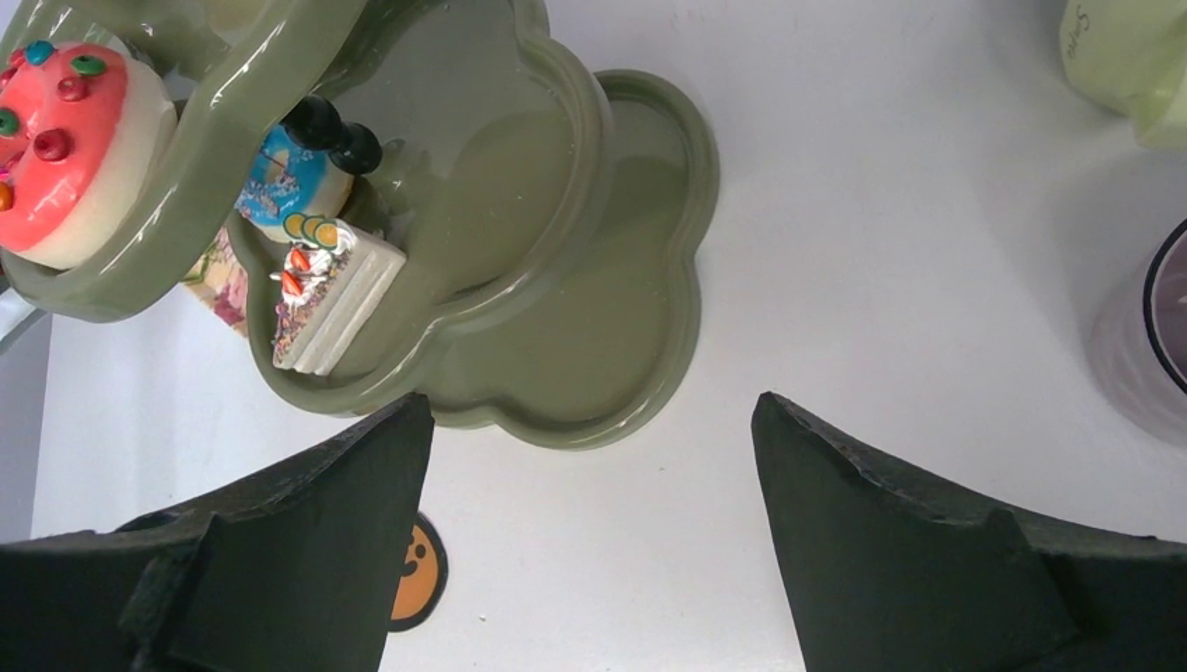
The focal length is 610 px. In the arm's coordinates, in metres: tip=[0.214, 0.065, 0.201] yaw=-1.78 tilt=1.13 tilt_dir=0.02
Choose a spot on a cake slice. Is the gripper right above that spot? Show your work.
Cake slice: pixel (339, 272)
Going straight down, the gripper lands at: (756, 428)
Error right in the picture ≈ -0.146 m
Error up in the picture ≈ 0.065 m
Picture right, in the arm's axes = (cos(yaw), sin(yaw)) = (cos(-1.78), sin(-1.78)) = (-0.208, -0.978)
Picture up, in the arm's axes = (-sin(yaw), cos(yaw)) = (0.978, -0.208)
Move = error right * picture right + error up * picture up = -0.146 * (-0.208, -0.978) + 0.065 * (0.978, -0.208) = (0.094, 0.129) m
Goal = tip + move = (0.214, 0.065) + (0.094, 0.129) = (0.308, 0.194) m
Length of the move = sqrt(0.094^2 + 0.129^2) = 0.160 m
Lined up (within 0.02 m)? 0.160 >= 0.02, so no
